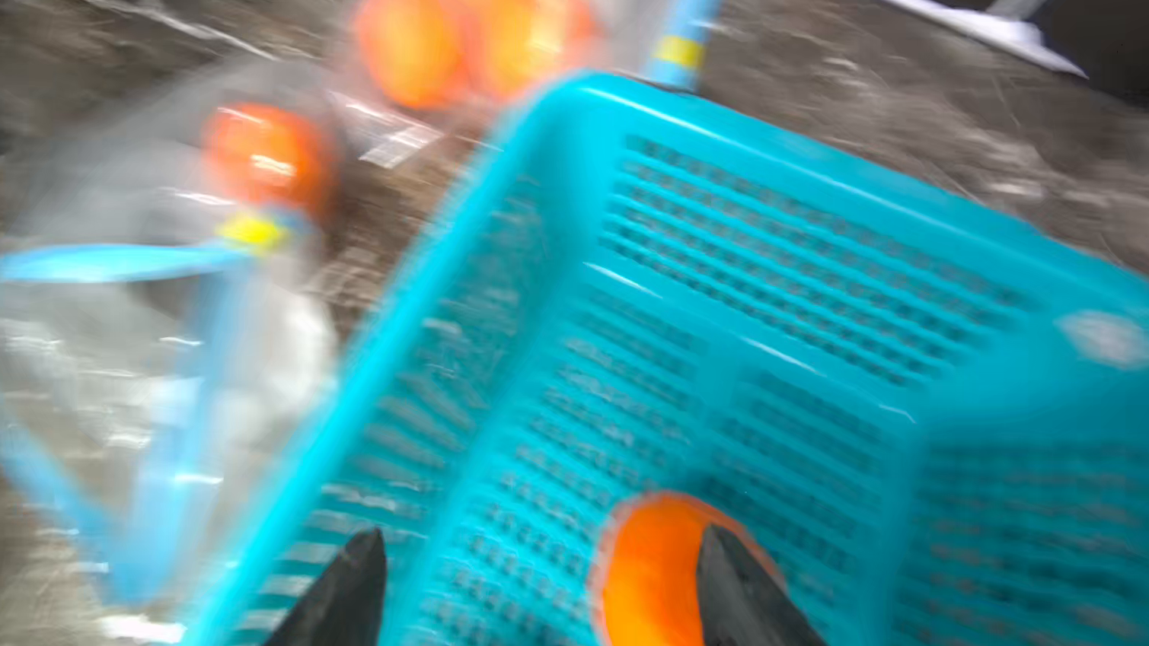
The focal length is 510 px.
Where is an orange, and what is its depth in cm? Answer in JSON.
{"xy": [411, 45], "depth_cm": 31.3}
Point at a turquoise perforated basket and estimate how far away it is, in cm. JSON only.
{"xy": [690, 304], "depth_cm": 28.9}
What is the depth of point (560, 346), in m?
0.288
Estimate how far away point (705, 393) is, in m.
0.273
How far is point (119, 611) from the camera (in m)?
0.247
